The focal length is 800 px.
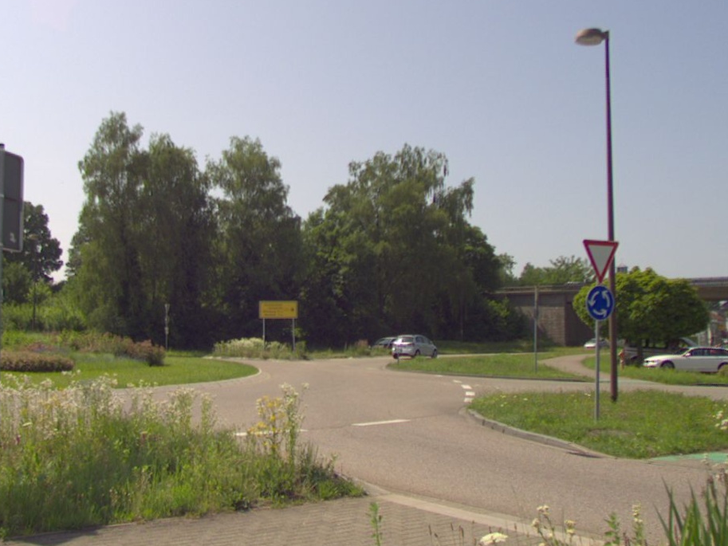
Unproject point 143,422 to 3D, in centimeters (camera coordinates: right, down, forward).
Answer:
(-278, 184, 972)

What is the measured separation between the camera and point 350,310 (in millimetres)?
75354

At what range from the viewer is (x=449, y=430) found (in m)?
14.3

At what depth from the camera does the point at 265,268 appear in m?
65.8

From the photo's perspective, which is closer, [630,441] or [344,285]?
[630,441]

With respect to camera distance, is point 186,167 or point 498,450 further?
point 186,167

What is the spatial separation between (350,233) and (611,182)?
200ft

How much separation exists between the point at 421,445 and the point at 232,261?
192ft

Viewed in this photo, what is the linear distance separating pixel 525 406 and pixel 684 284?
3244 centimetres

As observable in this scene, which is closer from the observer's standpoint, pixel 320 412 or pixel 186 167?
pixel 320 412

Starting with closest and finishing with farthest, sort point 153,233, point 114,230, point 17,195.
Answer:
1. point 17,195
2. point 114,230
3. point 153,233

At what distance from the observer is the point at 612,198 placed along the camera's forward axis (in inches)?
748

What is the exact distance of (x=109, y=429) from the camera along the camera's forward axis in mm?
8592

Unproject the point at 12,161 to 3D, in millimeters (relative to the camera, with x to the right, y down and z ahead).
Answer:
(-4050, -1270, 8759)

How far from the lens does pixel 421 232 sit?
270ft

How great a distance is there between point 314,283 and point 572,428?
2405 inches

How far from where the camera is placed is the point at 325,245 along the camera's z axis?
79494 mm

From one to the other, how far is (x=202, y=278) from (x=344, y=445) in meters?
53.4

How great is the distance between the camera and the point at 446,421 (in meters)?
15.7

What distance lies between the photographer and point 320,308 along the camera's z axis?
77049mm

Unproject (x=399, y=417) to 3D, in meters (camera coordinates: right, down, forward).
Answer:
(0.66, 2.80, 16.10)

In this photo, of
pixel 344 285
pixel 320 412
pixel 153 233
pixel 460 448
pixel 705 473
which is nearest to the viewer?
pixel 705 473

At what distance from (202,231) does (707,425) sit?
53985 millimetres
